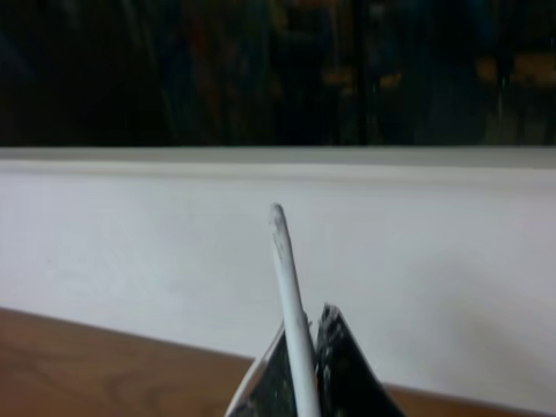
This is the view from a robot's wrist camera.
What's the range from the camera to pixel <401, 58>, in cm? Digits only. 57.1
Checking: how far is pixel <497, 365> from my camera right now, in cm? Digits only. 48.3
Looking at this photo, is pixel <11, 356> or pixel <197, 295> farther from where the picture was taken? pixel <11, 356>
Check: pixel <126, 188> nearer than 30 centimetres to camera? No
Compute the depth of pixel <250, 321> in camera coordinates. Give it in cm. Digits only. 62.0
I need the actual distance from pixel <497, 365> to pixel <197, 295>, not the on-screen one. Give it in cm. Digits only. 46.0
